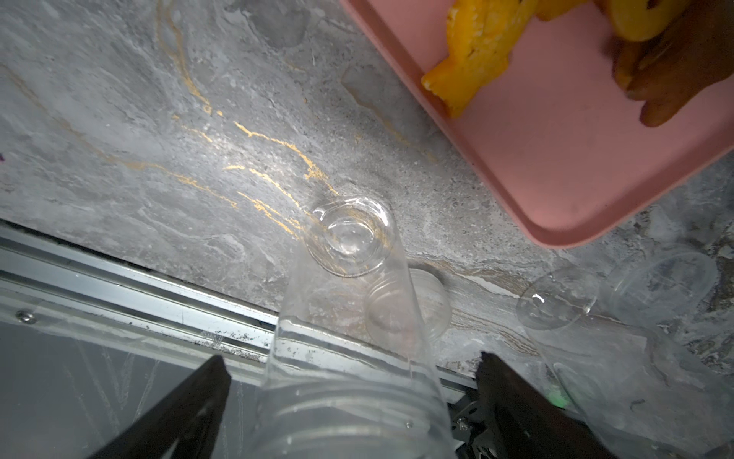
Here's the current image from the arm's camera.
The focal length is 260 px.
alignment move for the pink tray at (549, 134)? Right: 10.8 cm, up: 6.6 cm
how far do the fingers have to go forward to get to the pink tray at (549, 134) 8.9 cm
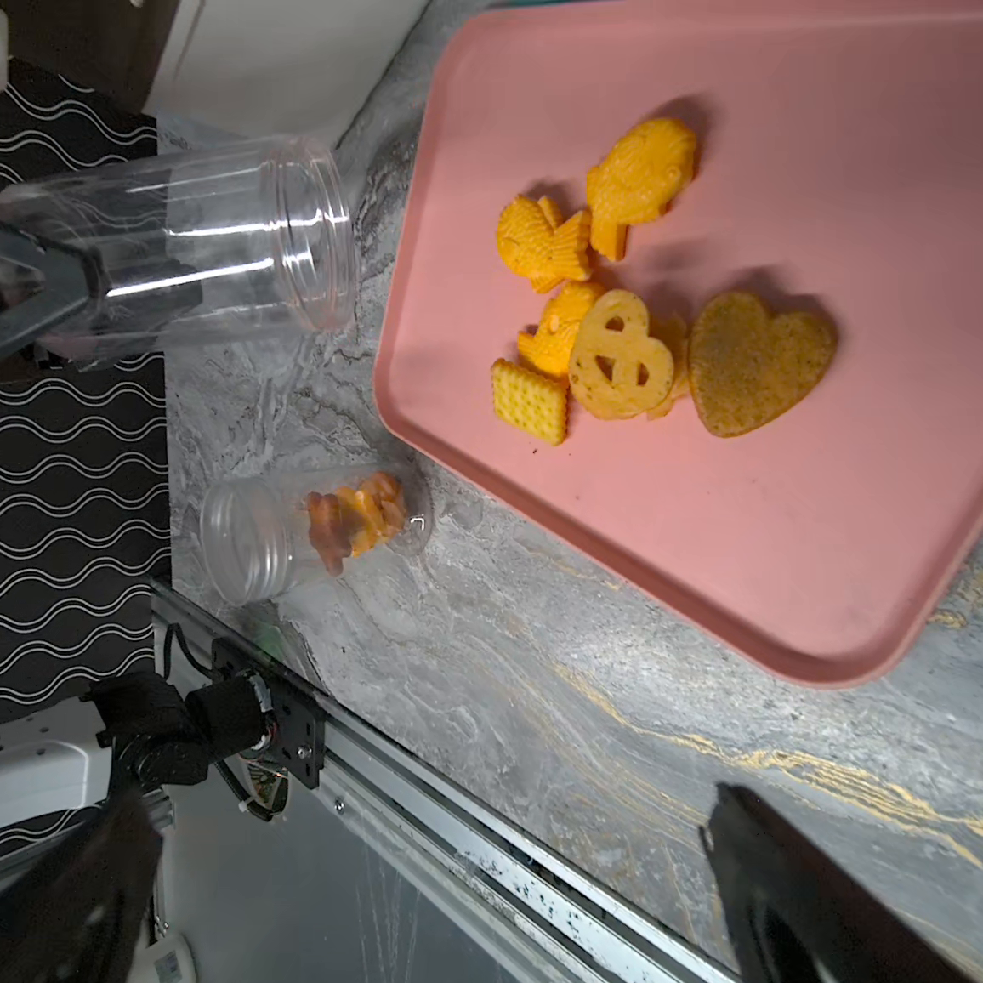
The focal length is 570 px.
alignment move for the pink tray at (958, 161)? Right: 16.7 cm, up: 9.7 cm
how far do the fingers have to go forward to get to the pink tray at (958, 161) 15.0 cm
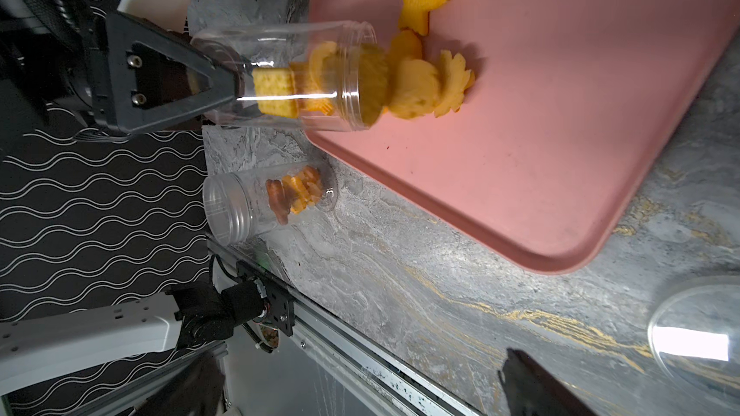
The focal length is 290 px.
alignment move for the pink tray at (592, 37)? Right: 12.5 cm, up: 9.3 cm
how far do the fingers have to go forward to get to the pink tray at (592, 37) 12.0 cm
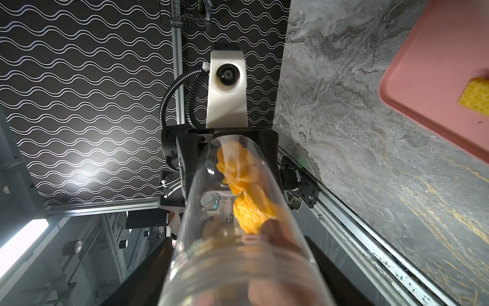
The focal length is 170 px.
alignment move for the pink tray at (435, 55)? Right: 27.6 cm, up: 9.1 cm
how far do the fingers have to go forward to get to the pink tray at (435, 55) 20.8 cm
